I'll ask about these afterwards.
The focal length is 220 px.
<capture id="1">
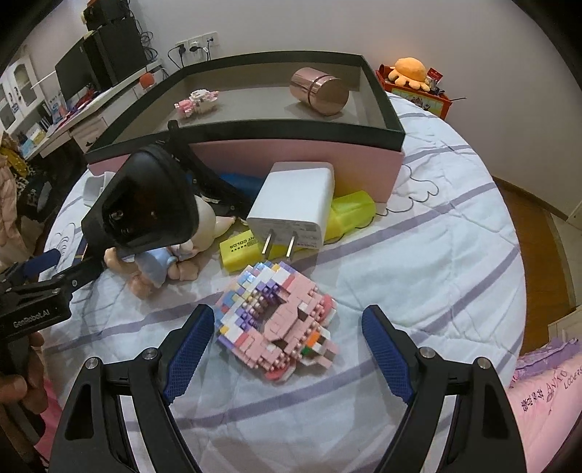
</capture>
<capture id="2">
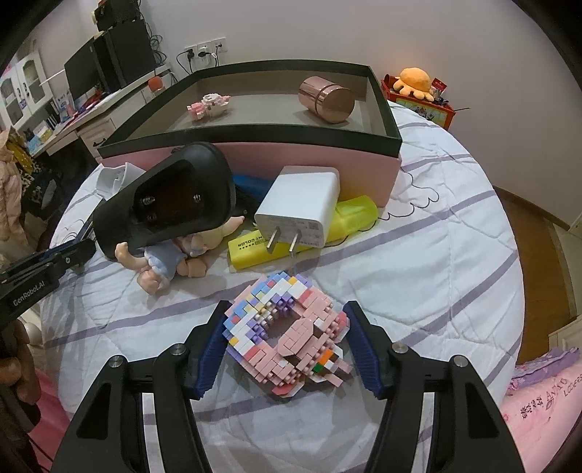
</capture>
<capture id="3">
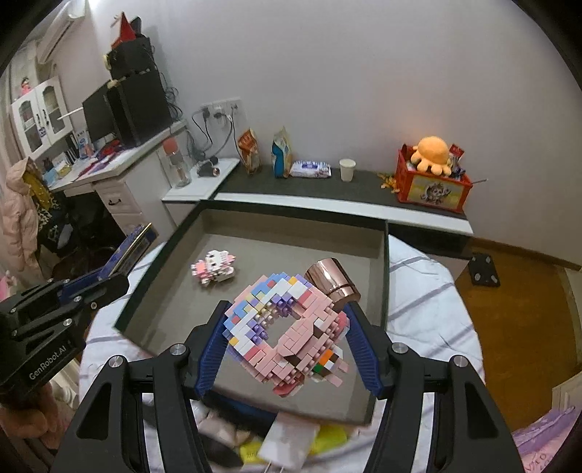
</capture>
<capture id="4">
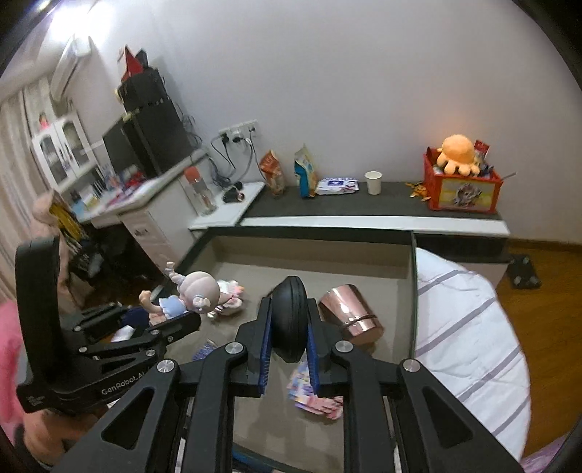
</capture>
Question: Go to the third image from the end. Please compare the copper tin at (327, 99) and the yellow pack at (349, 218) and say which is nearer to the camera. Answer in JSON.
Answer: {"result": "yellow pack"}

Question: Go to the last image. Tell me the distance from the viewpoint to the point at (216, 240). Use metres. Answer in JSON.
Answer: {"result_m": 0.330}

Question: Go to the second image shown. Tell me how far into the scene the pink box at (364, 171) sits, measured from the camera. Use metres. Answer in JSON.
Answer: {"result_m": 0.135}

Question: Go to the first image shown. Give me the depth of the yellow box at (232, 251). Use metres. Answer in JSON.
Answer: {"result_m": 0.131}

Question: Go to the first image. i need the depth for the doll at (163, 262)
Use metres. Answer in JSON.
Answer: {"result_m": 0.122}

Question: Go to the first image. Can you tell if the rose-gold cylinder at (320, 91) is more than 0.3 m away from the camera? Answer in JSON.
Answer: {"result": false}

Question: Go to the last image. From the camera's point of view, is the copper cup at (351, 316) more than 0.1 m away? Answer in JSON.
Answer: {"result": true}

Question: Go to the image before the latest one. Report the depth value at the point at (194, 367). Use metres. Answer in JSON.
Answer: {"result_m": 0.067}

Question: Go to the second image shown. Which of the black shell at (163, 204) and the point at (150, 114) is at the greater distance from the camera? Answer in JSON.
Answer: {"result": "point at (150, 114)"}

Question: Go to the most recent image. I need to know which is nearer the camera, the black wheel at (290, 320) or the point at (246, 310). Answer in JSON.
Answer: {"result": "black wheel at (290, 320)"}

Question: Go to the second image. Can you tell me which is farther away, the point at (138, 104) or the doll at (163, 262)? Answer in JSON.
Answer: {"result": "point at (138, 104)"}

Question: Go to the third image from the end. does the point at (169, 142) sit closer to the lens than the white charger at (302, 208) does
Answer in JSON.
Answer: {"result": false}

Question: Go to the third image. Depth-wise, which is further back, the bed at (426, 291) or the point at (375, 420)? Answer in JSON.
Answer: {"result": "bed at (426, 291)"}

